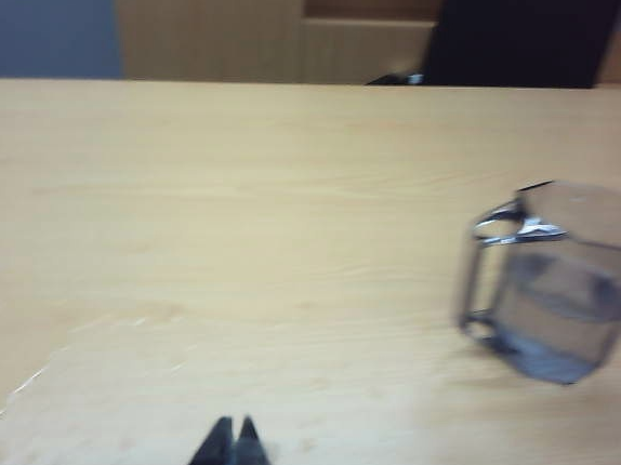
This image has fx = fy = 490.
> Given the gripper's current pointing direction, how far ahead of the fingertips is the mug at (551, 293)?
15.4 cm in the pointing direction.
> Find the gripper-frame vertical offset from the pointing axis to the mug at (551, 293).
Shift 7.4 cm down.
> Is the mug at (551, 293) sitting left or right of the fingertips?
My answer: right.
